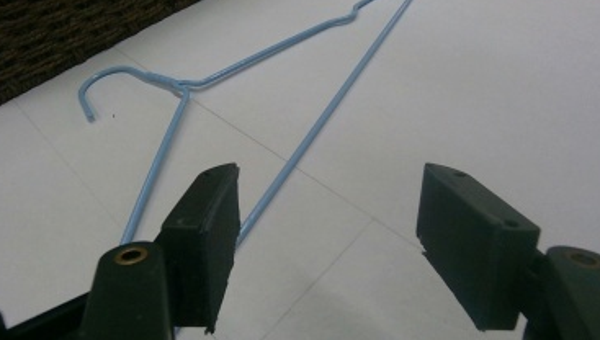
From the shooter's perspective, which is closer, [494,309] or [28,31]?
[494,309]

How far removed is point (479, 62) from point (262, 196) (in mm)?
186

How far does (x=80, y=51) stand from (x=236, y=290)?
264mm

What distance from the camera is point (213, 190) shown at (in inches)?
3.45

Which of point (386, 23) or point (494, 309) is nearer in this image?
point (494, 309)

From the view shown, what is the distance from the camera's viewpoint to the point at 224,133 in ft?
0.77

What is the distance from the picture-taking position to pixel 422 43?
0.28 meters

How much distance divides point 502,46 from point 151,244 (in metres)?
0.29

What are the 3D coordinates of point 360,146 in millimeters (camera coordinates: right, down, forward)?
(36, -14, 215)

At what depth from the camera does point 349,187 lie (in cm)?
19.5

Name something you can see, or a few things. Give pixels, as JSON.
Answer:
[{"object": "hanger", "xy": [183, 84]}]

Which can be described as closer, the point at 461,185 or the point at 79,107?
the point at 461,185

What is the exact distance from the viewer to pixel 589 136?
0.20 m

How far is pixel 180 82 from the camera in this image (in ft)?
0.88

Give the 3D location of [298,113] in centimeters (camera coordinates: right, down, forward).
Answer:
(-0.1, -3.8, 23.9)

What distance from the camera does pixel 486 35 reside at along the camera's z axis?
0.912 ft

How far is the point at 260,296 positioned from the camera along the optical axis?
160 mm

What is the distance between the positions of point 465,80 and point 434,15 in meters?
0.09
